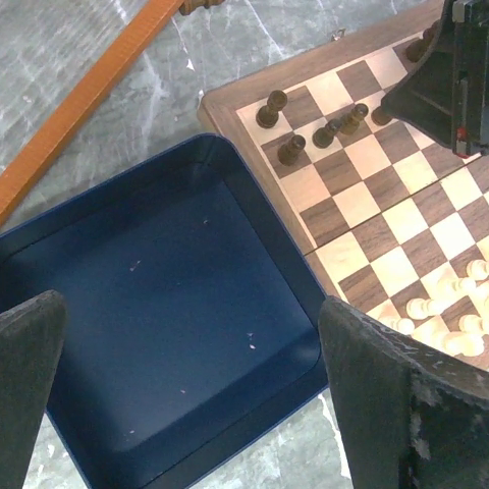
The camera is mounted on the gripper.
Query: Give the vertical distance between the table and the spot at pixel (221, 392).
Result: 0.0cm
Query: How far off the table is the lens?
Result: 32.9cm
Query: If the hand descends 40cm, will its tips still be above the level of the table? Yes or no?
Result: No
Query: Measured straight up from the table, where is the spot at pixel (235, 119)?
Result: 2.4cm
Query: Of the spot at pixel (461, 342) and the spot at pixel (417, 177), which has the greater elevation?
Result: The spot at pixel (461, 342)
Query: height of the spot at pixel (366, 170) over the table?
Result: 2.5cm
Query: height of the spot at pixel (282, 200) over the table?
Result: 2.5cm
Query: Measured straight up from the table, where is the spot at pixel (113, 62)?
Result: 2.4cm
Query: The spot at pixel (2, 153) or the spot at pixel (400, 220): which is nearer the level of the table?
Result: The spot at pixel (2, 153)
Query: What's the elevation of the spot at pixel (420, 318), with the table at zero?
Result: 3.0cm
